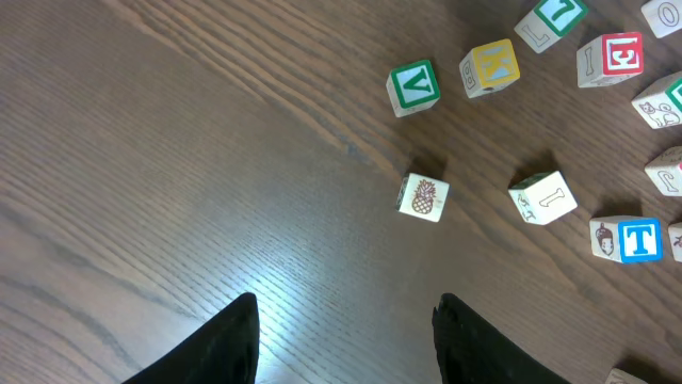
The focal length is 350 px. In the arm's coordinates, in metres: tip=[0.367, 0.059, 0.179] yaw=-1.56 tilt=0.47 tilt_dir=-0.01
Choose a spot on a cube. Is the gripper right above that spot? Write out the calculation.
Cube: at (540, 195)
Where the gripper would land: (340, 238)
Gap right in the image ≈ 0.145 m
Gap up in the image ≈ 0.034 m
Image right, in the arm's axes = (cos(yaw), sin(yaw)) = (cos(-1.56), sin(-1.56)) = (0.011, -1.000)
Image up, in the arm's axes = (-sin(yaw), cos(yaw)) = (1.000, 0.011)
Move = gap right * image right + gap up * image up = 0.145 * (0.011, -1.000) + 0.034 * (1.000, 0.011) = (0.036, -0.145) m
New position = tip + move = (0.367, 0.059) + (0.036, -0.145) = (0.403, -0.086) m
Length of the move = sqrt(0.036^2 + (-0.145)^2) = 0.149 m
Lined up (within 0.02 m)? 0.149 >= 0.02, so no
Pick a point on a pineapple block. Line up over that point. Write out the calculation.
Pineapple block: at (422, 195)
Where the gripper would land: (340, 238)
Gap right in the image ≈ 0.059 m
Gap up in the image ≈ 0.034 m
Image right, in the arm's axes = (cos(yaw), sin(yaw)) = (cos(-1.56), sin(-1.56)) = (0.011, -1.000)
Image up, in the arm's axes = (-sin(yaw), cos(yaw)) = (1.000, 0.011)
Move = gap right * image right + gap up * image up = 0.059 * (0.011, -1.000) + 0.034 * (1.000, 0.011) = (0.035, -0.059) m
New position = tip + move = (0.367, 0.059) + (0.035, -0.059) = (0.402, 0.000) m
Length of the move = sqrt(0.035^2 + (-0.059)^2) = 0.069 m
Already lined up (within 0.02 m)? 0.069 >= 0.02, so no
